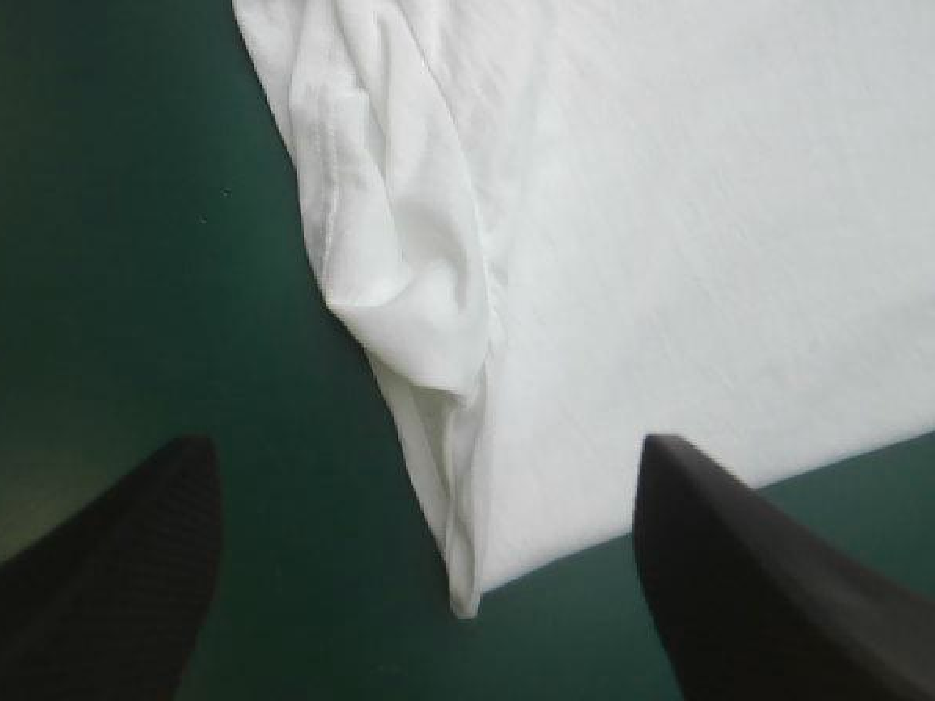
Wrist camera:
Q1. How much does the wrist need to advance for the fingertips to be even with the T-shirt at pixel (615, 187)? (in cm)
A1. Around 20.4 centimetres to go.

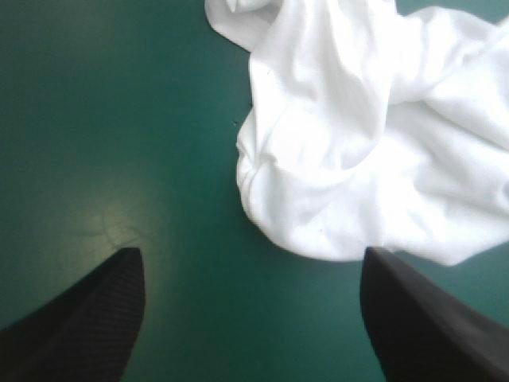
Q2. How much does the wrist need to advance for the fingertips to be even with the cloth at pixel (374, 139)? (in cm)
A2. Around 9.0 centimetres to go.

